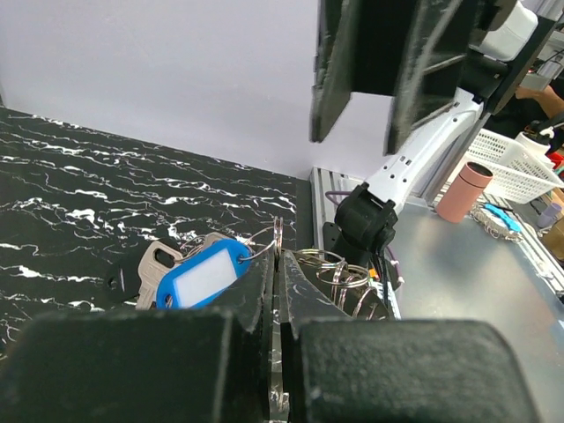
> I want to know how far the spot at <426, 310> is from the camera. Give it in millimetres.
566 millimetres
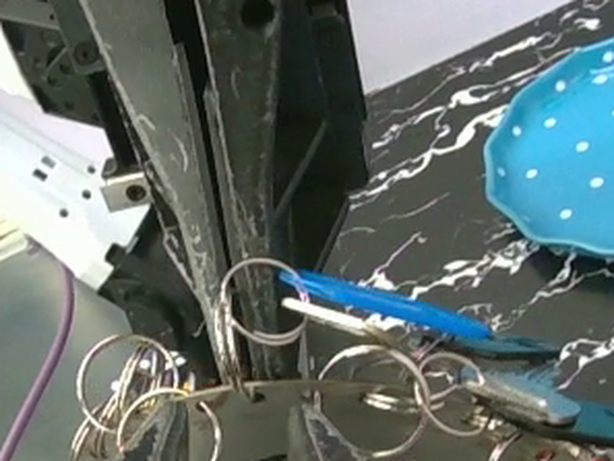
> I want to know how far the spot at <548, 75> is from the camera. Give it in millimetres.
613 millimetres
